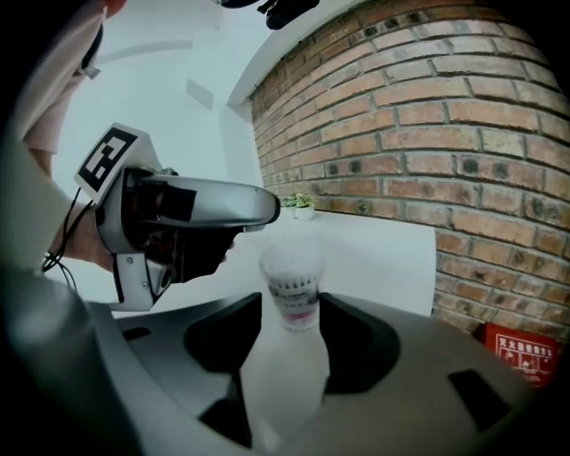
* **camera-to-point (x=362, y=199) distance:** 0.369m
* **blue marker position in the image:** not visible
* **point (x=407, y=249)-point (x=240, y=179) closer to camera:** point (x=407, y=249)
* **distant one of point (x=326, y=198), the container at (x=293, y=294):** point (x=326, y=198)
